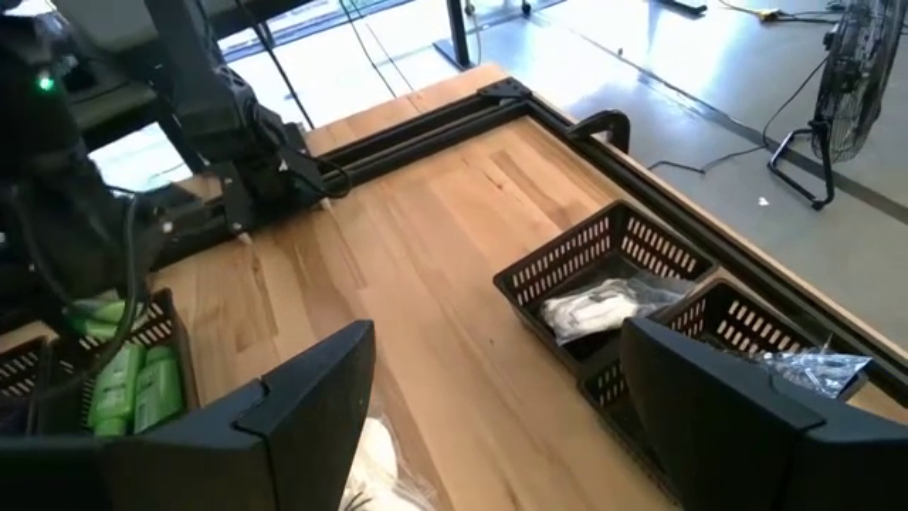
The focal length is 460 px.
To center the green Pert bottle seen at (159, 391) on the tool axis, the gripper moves 28 cm to the left and 19 cm down.
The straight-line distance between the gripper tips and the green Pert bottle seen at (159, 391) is 41 cm.
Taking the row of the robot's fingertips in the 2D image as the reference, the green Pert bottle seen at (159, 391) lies below it.
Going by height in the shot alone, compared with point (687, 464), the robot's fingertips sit higher.
